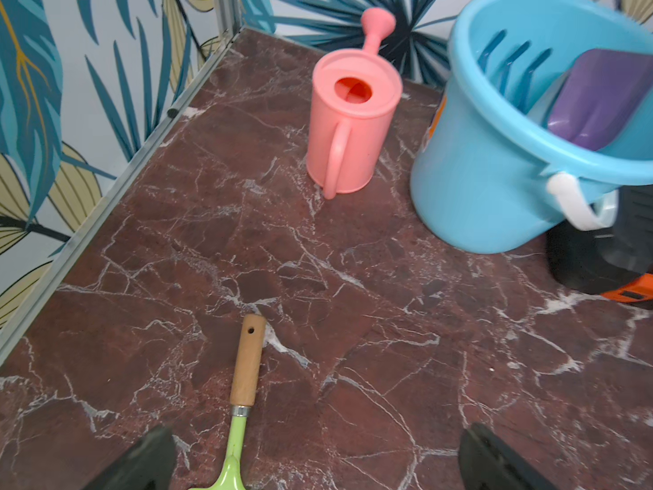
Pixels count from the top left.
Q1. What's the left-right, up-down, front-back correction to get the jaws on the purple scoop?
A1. 0.243 m right, then 0.106 m up, then 0.221 m forward

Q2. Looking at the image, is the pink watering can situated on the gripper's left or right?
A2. Right

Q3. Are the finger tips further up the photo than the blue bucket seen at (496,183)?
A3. No

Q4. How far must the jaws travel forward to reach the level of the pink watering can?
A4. 0.303 m

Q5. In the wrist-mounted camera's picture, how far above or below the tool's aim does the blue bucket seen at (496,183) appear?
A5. 0.031 m up

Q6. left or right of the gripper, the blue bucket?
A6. Right

